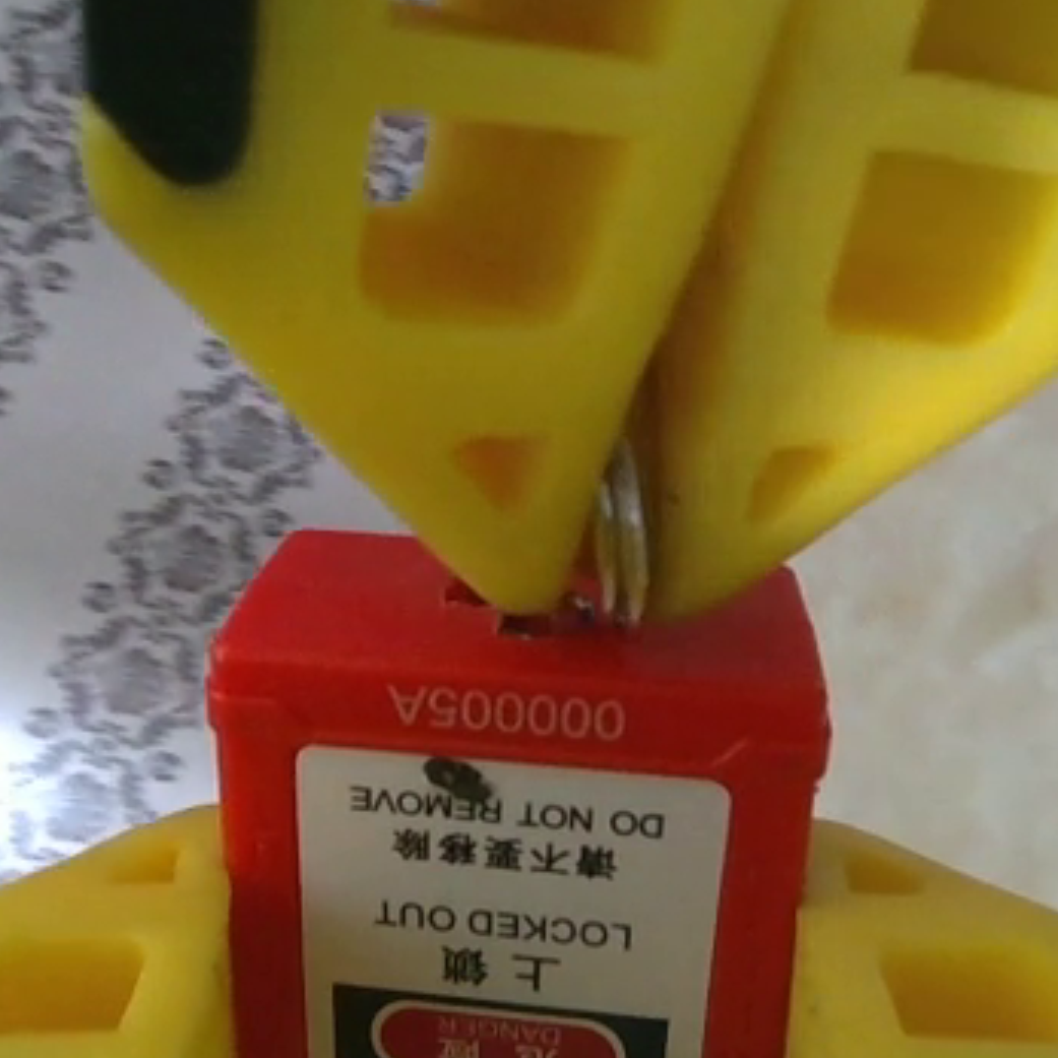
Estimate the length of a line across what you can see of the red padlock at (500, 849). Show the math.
Real size ≈ 3.8 cm
Endpoints: (227, 849), (806, 849)
Size in the image = 806 − 227 = 579 px
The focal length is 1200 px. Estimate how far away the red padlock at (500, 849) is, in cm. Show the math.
Distance = focal length × real size / size in the image = 1200 × 3.8 / 579 = 7.9 cm
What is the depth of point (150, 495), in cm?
54.1
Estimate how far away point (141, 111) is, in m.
0.041
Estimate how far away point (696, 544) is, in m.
0.065
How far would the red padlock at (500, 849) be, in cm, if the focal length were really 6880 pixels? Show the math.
Distance = focal length × real size / size in the image = 6880 × 3.8 / 579 = 45.2 cm
